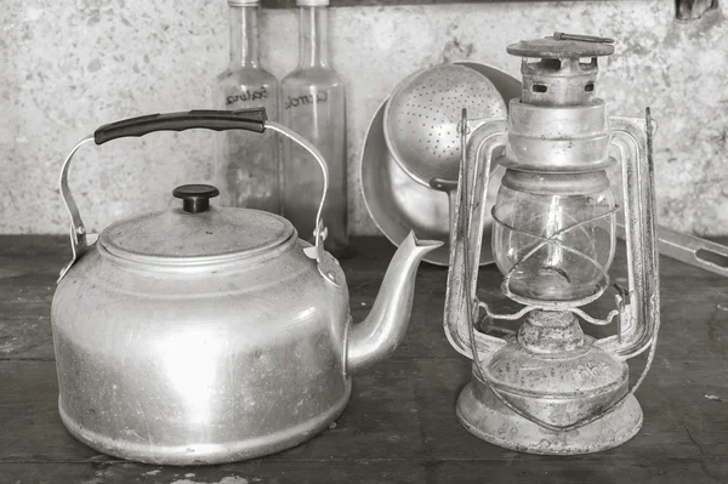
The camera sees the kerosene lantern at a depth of 1058 millimeters.
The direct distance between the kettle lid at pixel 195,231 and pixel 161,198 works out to 523 millimeters.
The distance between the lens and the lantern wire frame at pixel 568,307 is 1030 millimeters.
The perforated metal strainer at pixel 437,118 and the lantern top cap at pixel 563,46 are 394 millimeters apart.
